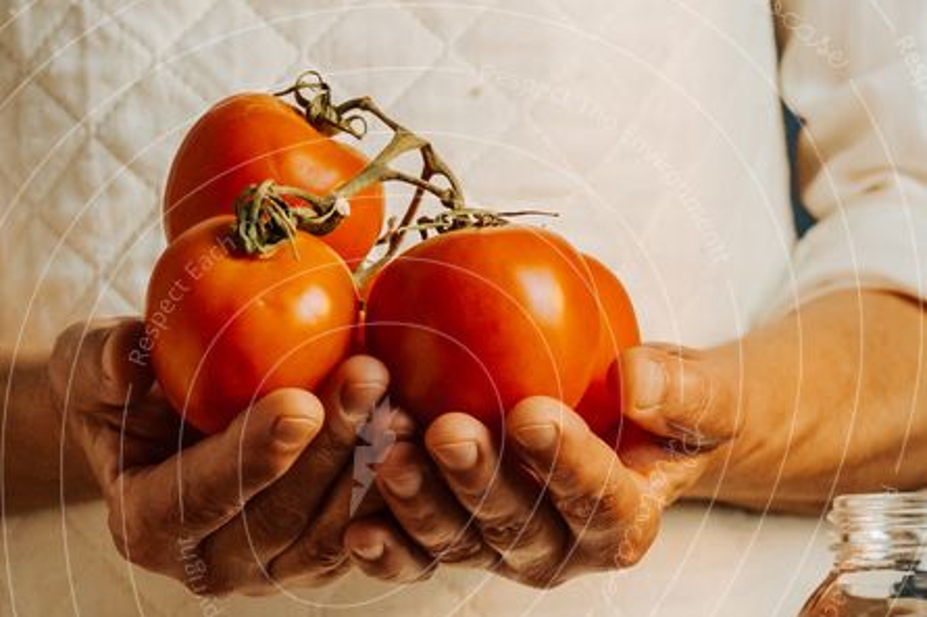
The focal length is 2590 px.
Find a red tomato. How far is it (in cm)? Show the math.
Location: (484, 322)
Edge pixels: (367, 336), (596, 309)
Span in pixels = √((596 - 367)² + (336 - 309)²) = 231 px
Actual span ≈ 6.8 cm
Distance from the camera = focal length · actual span / span in pixels = 2590 · 6.8 / 231 = 76.2 cm
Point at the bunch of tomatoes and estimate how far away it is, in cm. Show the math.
Location: (363, 274)
Edge pixels: (167, 219), (630, 344)
Span in pixels = √((630 - 167)² + (344 - 219)²) = 480 px
Actual span ≈ 14.2 cm
Distance from the camera = focal length · actual span / span in pixels = 2590 · 14.2 / 480 = 76.6 cm
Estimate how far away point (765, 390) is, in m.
0.883
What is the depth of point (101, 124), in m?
0.905
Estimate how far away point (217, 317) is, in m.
0.755
